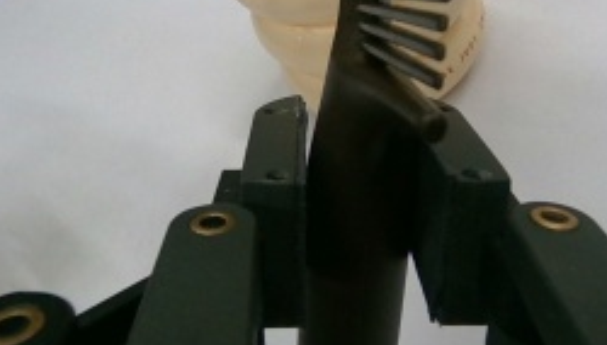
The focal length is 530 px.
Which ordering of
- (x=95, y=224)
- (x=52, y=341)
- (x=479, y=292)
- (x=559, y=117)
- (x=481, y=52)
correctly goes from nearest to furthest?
(x=52, y=341), (x=479, y=292), (x=559, y=117), (x=481, y=52), (x=95, y=224)

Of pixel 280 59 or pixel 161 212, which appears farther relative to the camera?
pixel 161 212

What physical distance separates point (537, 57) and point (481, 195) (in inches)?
7.46

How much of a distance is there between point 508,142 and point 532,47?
5.5 centimetres

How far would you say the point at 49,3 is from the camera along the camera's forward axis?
465 mm

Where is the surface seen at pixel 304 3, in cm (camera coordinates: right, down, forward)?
(0.1, -6.3, 19.4)

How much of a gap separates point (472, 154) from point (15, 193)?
32.3cm

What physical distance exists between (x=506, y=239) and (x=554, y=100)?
0.564 ft

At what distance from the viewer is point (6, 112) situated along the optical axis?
39.0cm

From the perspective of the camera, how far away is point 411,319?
19.6 cm

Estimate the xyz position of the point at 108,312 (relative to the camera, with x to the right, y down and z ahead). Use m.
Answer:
(-0.027, 0.019, 0.073)

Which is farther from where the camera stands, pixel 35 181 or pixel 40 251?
pixel 35 181

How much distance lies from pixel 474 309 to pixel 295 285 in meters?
0.03

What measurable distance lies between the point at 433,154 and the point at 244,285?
38 millimetres

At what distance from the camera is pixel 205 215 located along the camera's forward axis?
0.08 metres

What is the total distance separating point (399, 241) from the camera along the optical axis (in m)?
0.10

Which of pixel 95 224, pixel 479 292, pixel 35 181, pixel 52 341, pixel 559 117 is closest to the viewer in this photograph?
pixel 52 341

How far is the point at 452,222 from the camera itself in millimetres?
79

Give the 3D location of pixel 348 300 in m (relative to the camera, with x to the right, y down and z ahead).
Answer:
(0.008, 0.023, 0.098)

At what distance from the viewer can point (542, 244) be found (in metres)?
0.07

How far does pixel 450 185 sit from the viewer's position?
7.8 centimetres

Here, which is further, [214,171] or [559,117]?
[214,171]

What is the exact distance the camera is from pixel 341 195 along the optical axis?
92 millimetres
